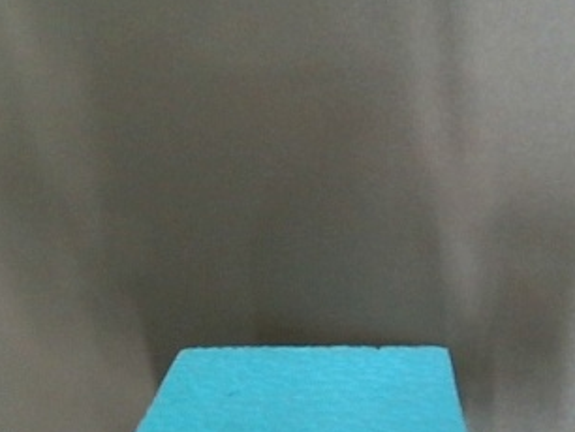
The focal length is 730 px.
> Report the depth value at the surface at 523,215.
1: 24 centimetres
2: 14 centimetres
2: 14 centimetres
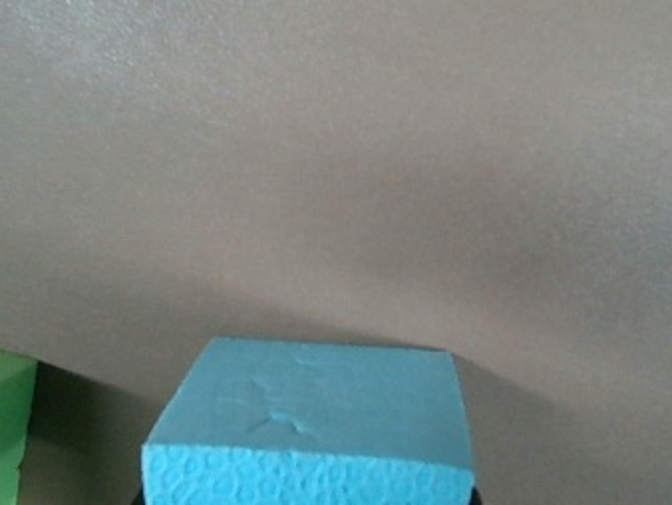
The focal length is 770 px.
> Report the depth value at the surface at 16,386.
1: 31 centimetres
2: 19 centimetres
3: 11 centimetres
2: 19 centimetres
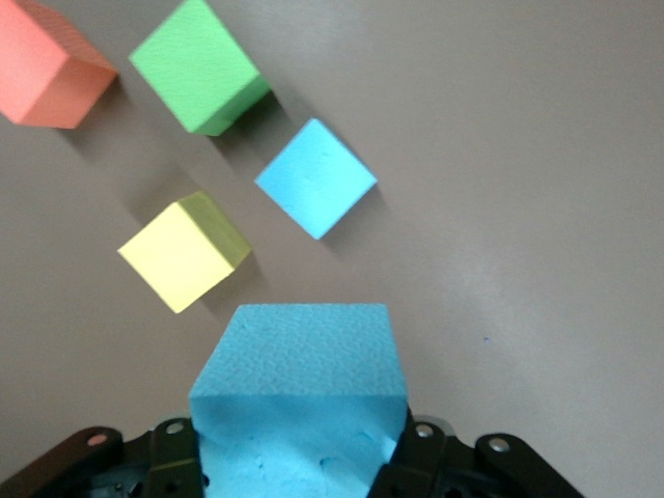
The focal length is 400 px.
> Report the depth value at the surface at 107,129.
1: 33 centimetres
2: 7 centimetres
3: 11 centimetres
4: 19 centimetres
1: 33 centimetres
